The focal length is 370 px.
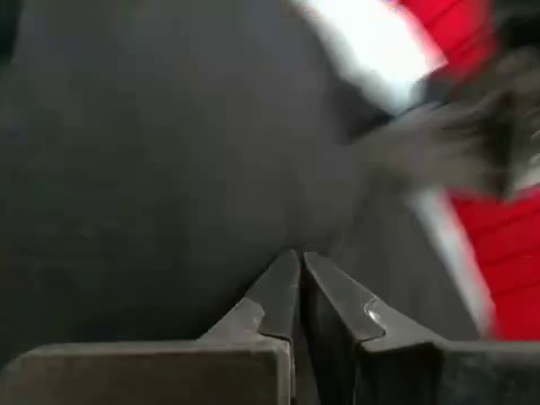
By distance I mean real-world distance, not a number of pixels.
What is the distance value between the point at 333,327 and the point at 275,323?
0.51 inches

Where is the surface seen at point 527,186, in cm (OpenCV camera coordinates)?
(12.1, -0.8, 17.2)

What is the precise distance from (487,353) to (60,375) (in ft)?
0.14

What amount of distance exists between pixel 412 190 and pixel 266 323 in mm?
150

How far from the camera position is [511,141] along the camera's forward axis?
16.9cm

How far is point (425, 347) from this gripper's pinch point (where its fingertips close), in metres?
0.07

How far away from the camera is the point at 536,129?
163mm

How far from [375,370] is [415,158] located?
155 millimetres

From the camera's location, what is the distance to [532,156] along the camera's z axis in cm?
16.8

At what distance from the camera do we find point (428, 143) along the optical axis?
0.601 feet

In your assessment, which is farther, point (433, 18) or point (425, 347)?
point (433, 18)

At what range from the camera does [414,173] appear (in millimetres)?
187

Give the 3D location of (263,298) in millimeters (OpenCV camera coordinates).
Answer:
(-1, 20, 74)

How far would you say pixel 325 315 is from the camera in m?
0.07

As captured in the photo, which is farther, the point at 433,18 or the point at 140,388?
the point at 433,18

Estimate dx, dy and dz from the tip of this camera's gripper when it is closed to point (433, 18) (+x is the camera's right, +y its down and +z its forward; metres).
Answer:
(0.125, -0.170, 0.188)

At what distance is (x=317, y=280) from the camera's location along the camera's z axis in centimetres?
8.3

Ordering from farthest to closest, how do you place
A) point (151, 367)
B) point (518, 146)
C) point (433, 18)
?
point (433, 18) → point (518, 146) → point (151, 367)

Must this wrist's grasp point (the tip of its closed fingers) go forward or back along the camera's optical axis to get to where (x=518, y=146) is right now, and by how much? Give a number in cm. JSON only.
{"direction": "forward", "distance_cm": 5.9}

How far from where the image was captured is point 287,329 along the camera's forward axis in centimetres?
6.2

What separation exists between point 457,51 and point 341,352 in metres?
0.30

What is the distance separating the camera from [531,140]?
165 millimetres

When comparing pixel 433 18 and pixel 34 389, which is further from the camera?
pixel 433 18

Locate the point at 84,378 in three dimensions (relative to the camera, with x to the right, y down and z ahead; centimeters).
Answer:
(-1.8, 1.8, 3.6)

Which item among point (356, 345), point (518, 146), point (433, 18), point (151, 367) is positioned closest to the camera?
point (151, 367)

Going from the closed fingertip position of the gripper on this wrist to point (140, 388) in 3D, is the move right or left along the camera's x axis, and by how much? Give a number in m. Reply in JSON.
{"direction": "left", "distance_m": 0.022}

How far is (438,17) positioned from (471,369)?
0.33 metres
